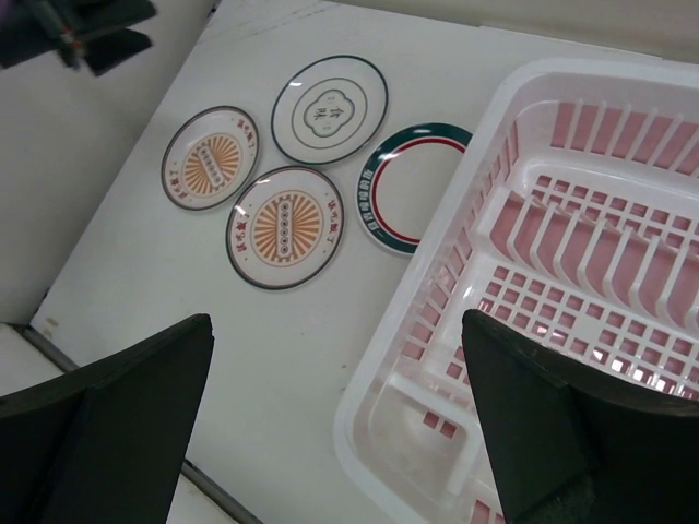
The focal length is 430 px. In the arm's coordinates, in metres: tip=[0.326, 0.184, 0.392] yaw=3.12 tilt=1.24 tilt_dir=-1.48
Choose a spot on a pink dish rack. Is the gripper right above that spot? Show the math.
Pink dish rack: pixel (561, 234)
Spot straight below the gripper: (450, 388)
Offset right in the image ≈ 0.126 m
Offset up in the image ≈ 0.139 m
Image right, in the arm's axes = (cos(yaw), sin(yaw)) = (cos(3.12), sin(3.12)) = (-1.000, 0.022)
Image up, in the arm's axes = (-sin(yaw), cos(yaw)) = (-0.022, -1.000)
Move = offset right · image right + offset up · image up = 0.126 · (-1.000, 0.022) + 0.139 · (-0.022, -1.000) = (-0.129, -0.136) m
Target = tip + move = (0.326, 0.184) + (-0.129, -0.136) = (0.197, 0.048) m
Length of the move = √((-0.129)² + (-0.136)²) = 0.187 m
Lined up (within 0.02 m)? 0.187 ≥ 0.02, so no
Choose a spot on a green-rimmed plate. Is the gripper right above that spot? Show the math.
Green-rimmed plate: pixel (406, 175)
Spot straight below the gripper: (450, 388)
Offset right in the image ≈ -0.033 m
Offset up in the image ≈ 0.265 m
Image right, in the arm's axes = (cos(yaw), sin(yaw)) = (cos(3.12), sin(3.12)) = (-1.000, 0.022)
Image up, in the arm's axes = (-sin(yaw), cos(yaw)) = (-0.022, -1.000)
Move = offset right · image right + offset up · image up = -0.033 · (-1.000, 0.022) + 0.265 · (-0.022, -1.000) = (0.027, -0.266) m
Target = tip + move = (0.326, 0.184) + (0.027, -0.266) = (0.353, -0.082) m
Length of the move = √(0.027² + (-0.266)²) = 0.267 m
Lined up (within 0.02 m)? 0.267 ≥ 0.02, so no
